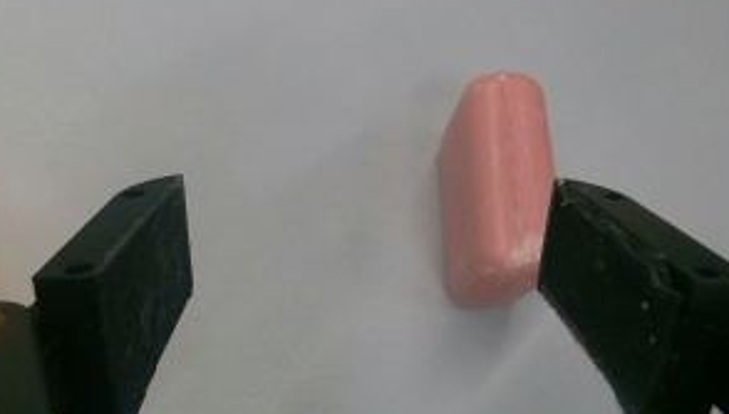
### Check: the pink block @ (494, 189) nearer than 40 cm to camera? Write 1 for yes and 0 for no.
1

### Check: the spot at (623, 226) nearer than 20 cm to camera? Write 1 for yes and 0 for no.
1

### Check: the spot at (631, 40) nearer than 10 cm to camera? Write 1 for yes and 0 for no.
0

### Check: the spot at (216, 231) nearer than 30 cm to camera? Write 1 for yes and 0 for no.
1

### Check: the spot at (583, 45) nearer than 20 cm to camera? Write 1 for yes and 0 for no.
0

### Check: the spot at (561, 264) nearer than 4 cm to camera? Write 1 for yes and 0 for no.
0

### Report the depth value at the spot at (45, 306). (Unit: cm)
7.0 cm

